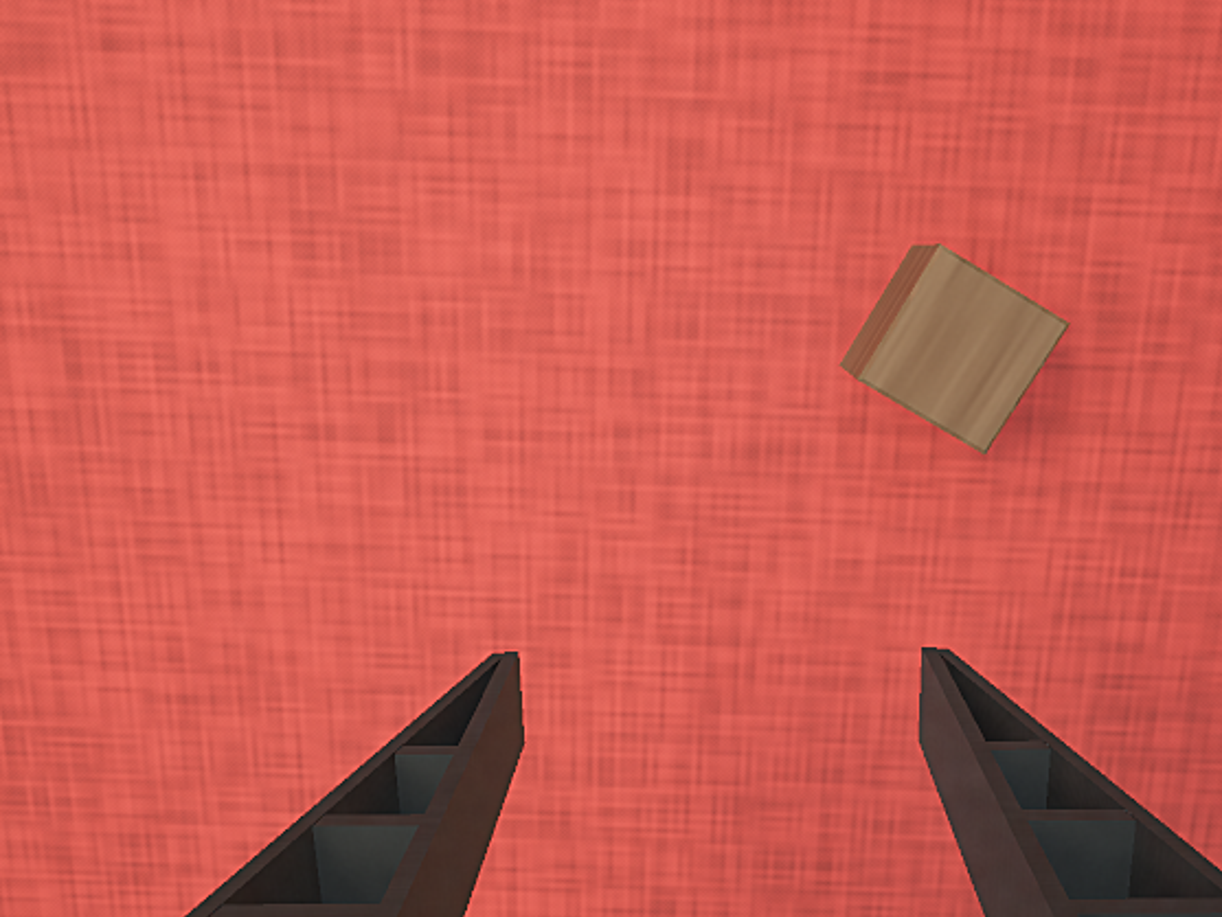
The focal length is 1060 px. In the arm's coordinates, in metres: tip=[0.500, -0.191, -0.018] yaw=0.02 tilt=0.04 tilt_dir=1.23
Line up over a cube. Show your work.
Cube: pixel (953, 345)
Going straight down, the gripper lands at: (714, 558)
Error right in the picture ≈ 0.038 m
Error up in the picture ≈ 0.042 m
Picture right, in the arm's axes = (cos(yaw), sin(yaw)) = (cos(0.02), sin(0.02)) = (1.000, 0.020)
Picture up, in the arm's axes = (-sin(yaw), cos(yaw)) = (-0.020, 1.000)
Move = error right × picture right + error up × picture up = 0.038 × (1.000, 0.020) + 0.042 × (-0.020, 1.000) = (0.037, 0.043) m
Target = tip + move = (0.500, -0.191) + (0.037, 0.043) = (0.537, -0.148) m
Length of the move = √(0.037² + 0.043²) = 0.057 m
Already lined up (within 0.02 m)? 0.057 ≥ 0.02, so no
